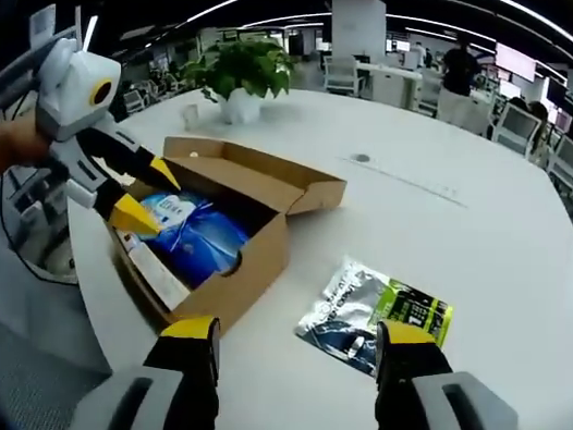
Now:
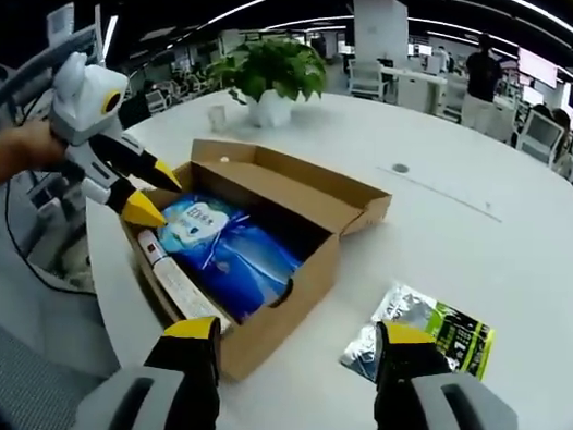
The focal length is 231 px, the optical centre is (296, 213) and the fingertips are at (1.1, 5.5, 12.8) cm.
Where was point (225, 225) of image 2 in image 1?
[191, 213]
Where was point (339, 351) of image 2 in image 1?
[293, 323]
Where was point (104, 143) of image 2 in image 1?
[95, 137]
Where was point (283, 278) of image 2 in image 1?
[235, 252]
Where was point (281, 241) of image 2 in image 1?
[238, 223]
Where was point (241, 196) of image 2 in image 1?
[206, 187]
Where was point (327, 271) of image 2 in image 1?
[278, 248]
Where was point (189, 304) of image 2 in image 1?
[158, 280]
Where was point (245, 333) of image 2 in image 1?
[199, 299]
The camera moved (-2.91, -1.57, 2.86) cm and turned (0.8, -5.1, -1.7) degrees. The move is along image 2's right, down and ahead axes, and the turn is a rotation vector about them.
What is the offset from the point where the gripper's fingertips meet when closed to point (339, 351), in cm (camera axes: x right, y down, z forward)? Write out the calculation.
Match in image 1: (293, 323)
Lens distortion: too large to triangulate
Depth by eye ≈ 20.1 cm
Right of the camera ≈ 4.4 cm
Down from the camera ≈ 13.9 cm
Offset = (right, down, depth) - fingertips = (4.4, 13.9, 20.1) - (1.1, 5.5, 12.8) = (3.3, 8.4, 7.3) cm
Between the fingers? no
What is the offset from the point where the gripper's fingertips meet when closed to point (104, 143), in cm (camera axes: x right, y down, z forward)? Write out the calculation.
Match in image 1: (95, 137)
Lens distortion: too large to triangulate
Depth by eye ≈ 17.6 cm
Right of the camera ≈ -20.8 cm
Down from the camera ≈ -7.6 cm
Offset = (right, down, depth) - fingertips = (-20.8, -7.6, 17.6) - (1.1, 5.5, 12.8) = (-21.9, -13.1, 4.8) cm
Between the fingers? no
